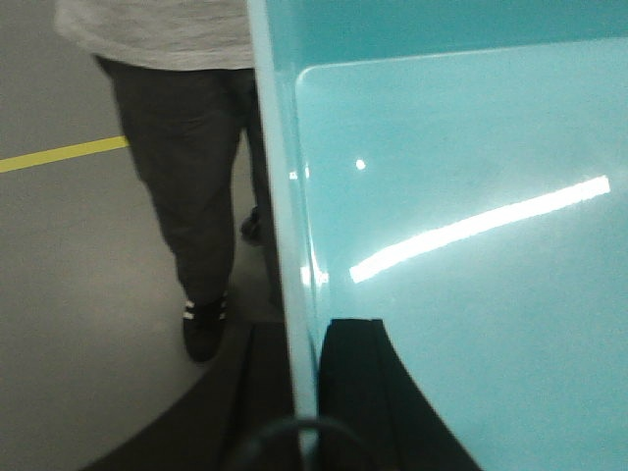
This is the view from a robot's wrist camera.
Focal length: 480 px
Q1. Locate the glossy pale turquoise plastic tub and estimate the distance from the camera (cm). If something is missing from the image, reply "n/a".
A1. (471, 344), 18.8 centimetres

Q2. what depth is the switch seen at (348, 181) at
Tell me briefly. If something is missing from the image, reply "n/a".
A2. n/a

